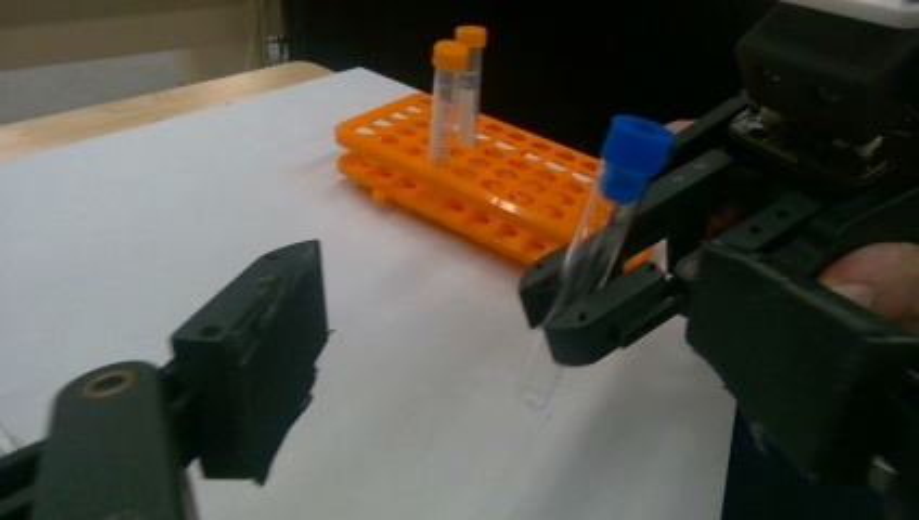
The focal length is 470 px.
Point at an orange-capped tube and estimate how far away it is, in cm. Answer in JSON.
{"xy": [451, 53], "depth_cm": 27.8}
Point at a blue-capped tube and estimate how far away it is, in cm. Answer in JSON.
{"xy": [640, 139], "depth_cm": 11.8}
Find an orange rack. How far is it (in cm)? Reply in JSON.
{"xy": [506, 193], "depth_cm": 32.1}
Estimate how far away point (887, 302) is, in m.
0.129
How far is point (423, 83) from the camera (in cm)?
131.5
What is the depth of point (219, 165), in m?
0.377
